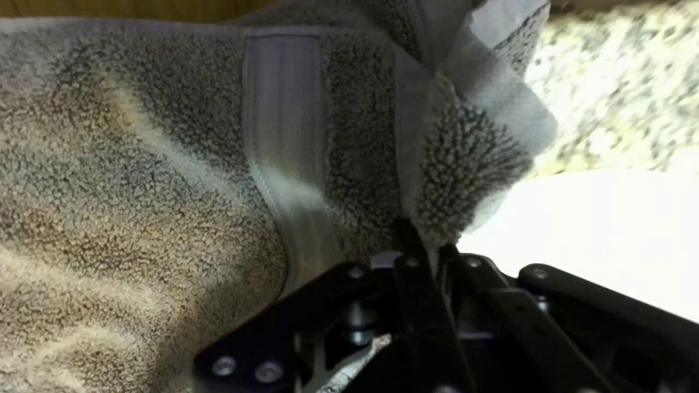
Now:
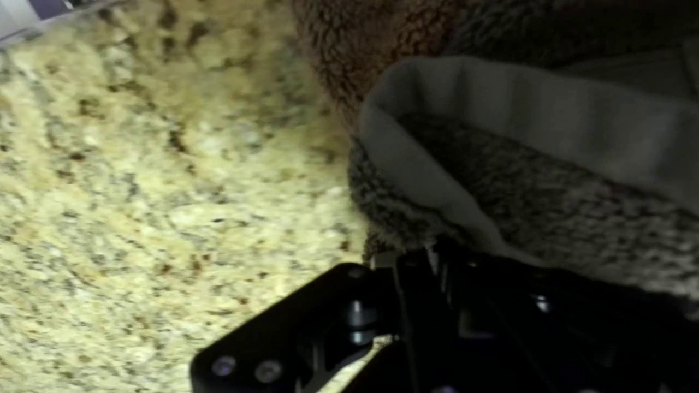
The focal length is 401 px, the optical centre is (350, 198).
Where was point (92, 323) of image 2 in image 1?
out of view
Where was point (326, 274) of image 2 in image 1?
on the gripper
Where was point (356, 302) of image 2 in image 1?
on the gripper
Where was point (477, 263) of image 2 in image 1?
on the gripper
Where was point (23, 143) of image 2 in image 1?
out of view
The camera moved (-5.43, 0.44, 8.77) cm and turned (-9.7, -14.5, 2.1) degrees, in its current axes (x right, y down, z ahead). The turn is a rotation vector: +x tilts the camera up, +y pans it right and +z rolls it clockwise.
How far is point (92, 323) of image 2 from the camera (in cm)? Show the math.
In image 1: out of view, so can't triangulate
Depth ≈ 29.4 cm
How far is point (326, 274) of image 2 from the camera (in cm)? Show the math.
In image 1: it moves with the camera, so can't triangulate
Depth ≈ 12.1 cm
